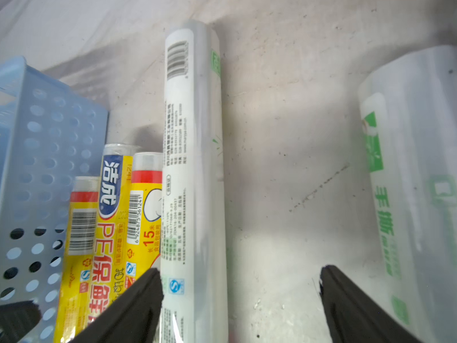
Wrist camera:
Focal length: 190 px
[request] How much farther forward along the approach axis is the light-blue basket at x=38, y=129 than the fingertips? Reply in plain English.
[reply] Depth-wise, along the approach, the light-blue basket at x=38, y=129 lies in front of the fingers by 11.1 cm.
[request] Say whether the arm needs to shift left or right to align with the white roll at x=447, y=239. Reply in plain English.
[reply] Measured against the claw, the white roll at x=447, y=239 lies right.
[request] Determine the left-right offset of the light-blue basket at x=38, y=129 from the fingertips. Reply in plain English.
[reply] The lateral shift required before the jaws line up with the light-blue basket at x=38, y=129 is 18.9 cm to the left.
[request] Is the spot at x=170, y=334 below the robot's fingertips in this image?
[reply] Yes.
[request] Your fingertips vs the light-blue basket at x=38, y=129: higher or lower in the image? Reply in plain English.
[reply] The fingertips are lower in the image.
